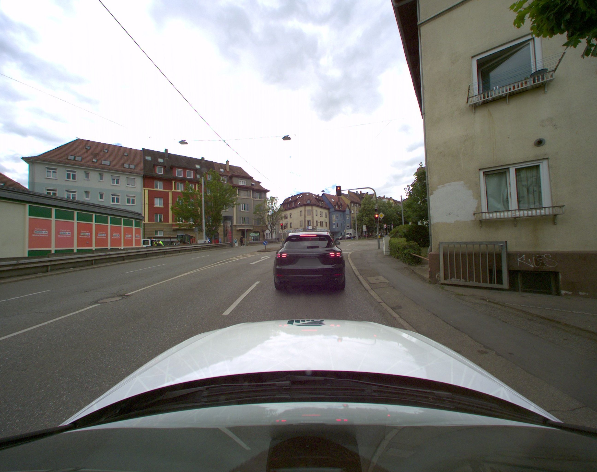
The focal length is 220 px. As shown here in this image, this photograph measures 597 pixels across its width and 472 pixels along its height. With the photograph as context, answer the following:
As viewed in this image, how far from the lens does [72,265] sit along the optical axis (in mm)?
11229

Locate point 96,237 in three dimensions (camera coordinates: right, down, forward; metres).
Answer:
(-13.50, 0.18, 14.63)

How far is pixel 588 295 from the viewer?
15.2 feet

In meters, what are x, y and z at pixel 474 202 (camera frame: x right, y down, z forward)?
(4.46, -0.83, 5.79)

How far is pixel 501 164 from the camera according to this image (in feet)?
18.1

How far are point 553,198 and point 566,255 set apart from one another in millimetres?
1258

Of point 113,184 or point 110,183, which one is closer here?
point 110,183

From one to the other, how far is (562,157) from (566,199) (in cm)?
92

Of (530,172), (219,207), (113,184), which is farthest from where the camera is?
(113,184)

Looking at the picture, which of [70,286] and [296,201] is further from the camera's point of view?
[296,201]

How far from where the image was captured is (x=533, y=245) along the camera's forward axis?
5199 mm

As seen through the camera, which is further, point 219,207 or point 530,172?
point 219,207

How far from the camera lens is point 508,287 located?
5535 mm

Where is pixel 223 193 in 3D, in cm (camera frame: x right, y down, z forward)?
(-1001, -511, 2831)

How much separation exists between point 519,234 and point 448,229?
1.42 meters

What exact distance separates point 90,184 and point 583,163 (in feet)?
179

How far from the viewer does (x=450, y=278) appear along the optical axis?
597 centimetres

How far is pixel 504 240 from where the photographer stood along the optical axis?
5.30 meters

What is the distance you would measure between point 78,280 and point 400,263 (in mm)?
12734

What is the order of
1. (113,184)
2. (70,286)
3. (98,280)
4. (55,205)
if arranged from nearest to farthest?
1. (70,286)
2. (98,280)
3. (55,205)
4. (113,184)

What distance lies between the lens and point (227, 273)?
8.96 meters

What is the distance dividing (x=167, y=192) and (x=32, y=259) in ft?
132

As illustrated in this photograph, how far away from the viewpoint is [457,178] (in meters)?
6.02
